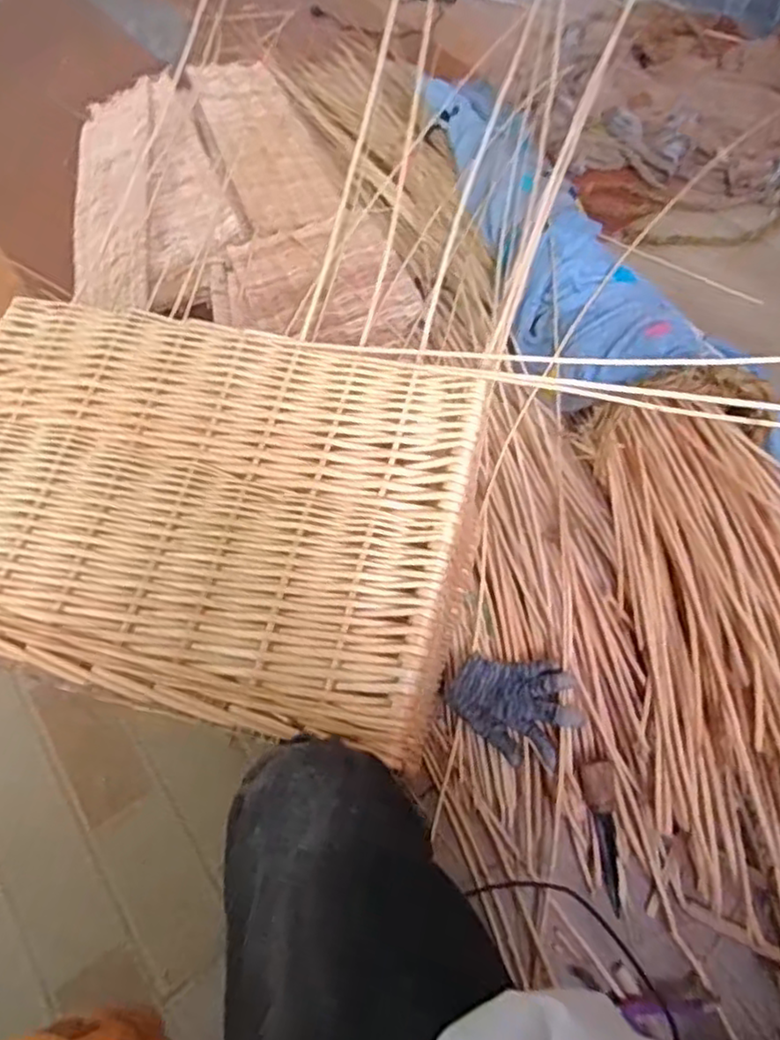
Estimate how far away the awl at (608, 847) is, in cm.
77.8
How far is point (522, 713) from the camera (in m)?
0.809
